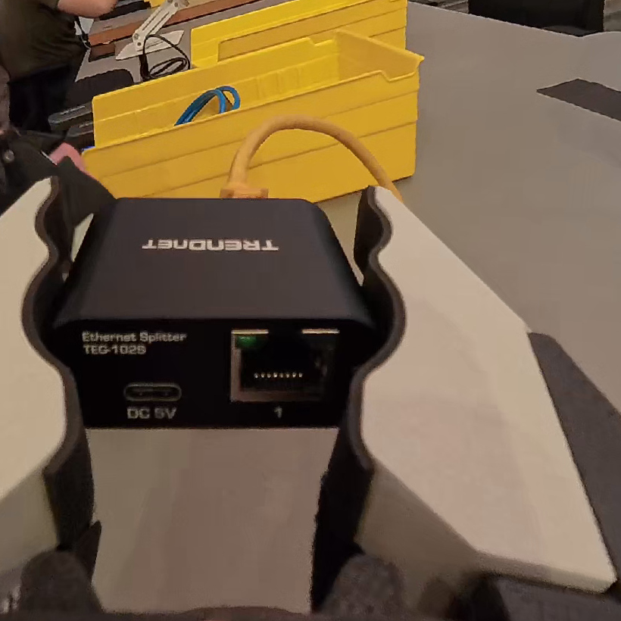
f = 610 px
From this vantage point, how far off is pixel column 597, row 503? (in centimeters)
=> 7.6 centimeters
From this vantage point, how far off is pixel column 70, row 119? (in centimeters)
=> 79.6 centimeters
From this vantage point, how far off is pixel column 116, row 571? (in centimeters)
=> 27.1 centimeters
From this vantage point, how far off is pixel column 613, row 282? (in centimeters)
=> 39.3 centimeters
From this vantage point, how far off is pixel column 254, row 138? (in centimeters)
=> 28.7 centimeters
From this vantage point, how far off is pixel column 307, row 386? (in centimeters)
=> 9.8 centimeters
